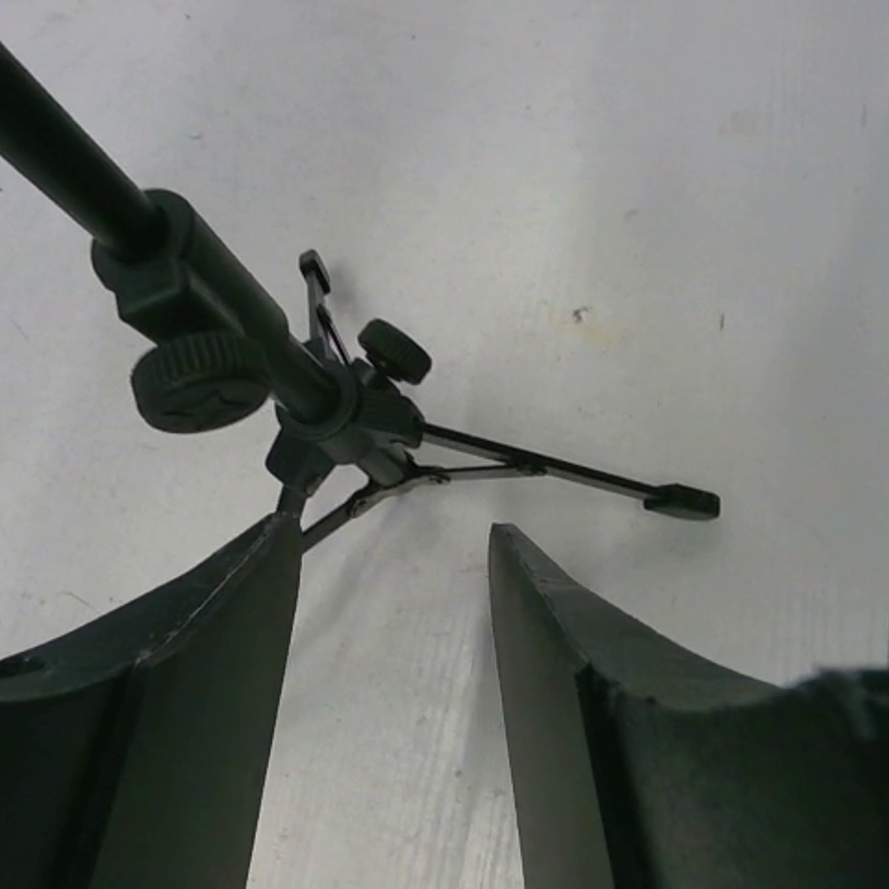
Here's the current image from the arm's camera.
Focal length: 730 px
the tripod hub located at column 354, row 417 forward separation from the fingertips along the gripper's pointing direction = 0.038 m
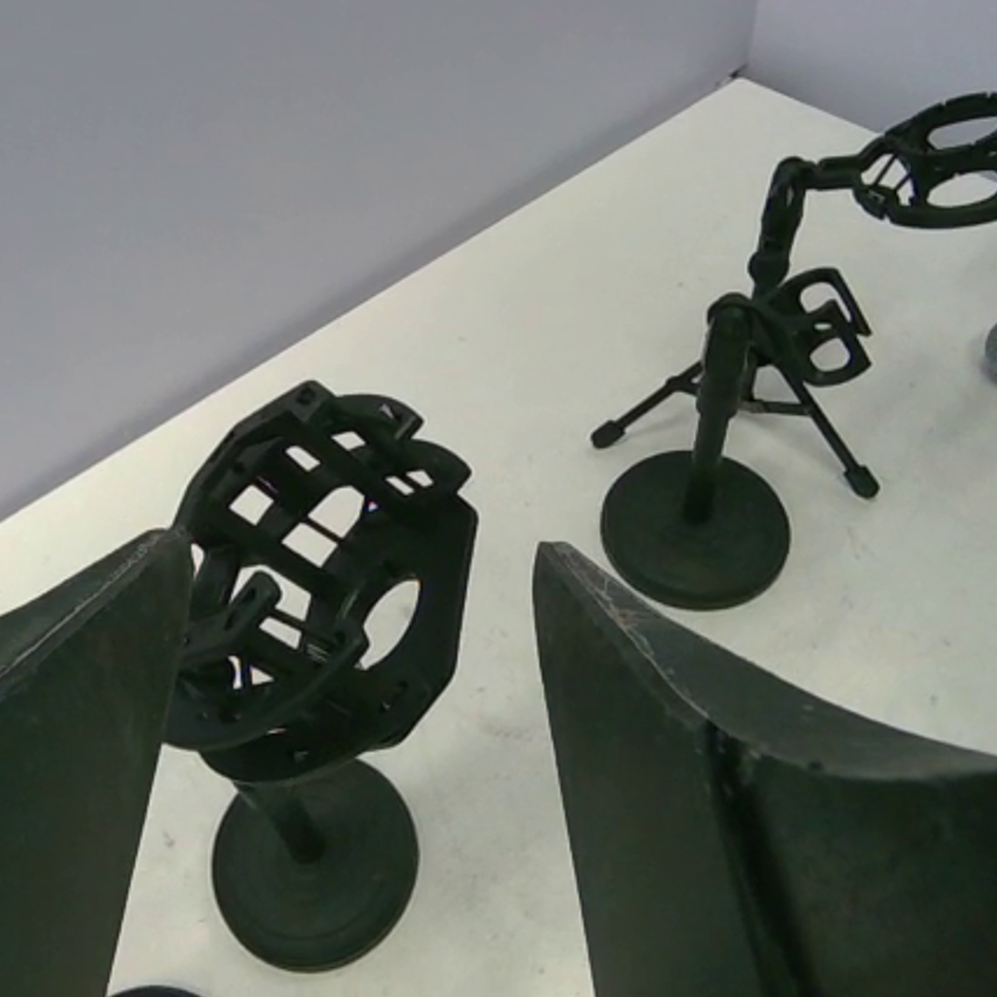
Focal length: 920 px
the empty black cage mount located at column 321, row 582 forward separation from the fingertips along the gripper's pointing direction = 0.065 m
